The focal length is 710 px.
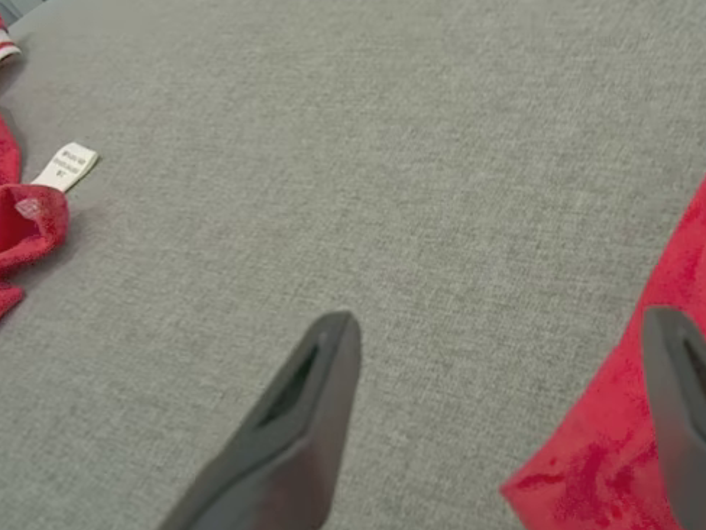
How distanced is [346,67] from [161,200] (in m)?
0.09

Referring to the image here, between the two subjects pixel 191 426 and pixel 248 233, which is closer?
pixel 191 426

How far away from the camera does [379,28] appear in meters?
0.30

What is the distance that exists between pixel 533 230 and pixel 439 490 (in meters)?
0.07

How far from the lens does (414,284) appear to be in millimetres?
198

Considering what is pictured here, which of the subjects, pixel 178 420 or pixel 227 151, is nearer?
pixel 178 420

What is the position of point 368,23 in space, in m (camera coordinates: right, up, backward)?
(0.008, 0.102, -0.307)

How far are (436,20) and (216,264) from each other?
0.13 m

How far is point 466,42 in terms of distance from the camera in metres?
0.26

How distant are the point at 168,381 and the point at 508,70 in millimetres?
148

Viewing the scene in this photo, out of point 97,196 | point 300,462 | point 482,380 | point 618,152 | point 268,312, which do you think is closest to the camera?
point 300,462

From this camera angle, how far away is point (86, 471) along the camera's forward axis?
219 mm

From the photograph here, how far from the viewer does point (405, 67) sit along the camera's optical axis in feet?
0.88

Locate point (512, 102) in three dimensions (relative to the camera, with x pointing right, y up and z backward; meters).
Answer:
(0.053, 0.053, -0.228)

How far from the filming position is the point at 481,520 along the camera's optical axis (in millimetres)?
149

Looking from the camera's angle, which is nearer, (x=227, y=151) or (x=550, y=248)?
(x=550, y=248)

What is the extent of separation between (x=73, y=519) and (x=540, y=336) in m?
0.14

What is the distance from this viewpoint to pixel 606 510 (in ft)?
0.33

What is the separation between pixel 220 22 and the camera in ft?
1.24

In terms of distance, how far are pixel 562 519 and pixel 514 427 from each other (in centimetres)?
5.7

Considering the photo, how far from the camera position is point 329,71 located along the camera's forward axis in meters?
0.29

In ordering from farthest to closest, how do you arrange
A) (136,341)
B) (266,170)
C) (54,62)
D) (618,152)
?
(54,62)
(266,170)
(136,341)
(618,152)

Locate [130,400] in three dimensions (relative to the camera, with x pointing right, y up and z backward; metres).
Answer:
(-0.064, -0.041, -0.226)
